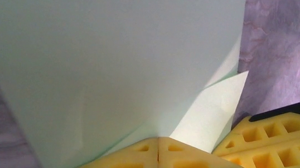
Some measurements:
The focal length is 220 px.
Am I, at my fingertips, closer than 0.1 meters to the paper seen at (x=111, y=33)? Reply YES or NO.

YES

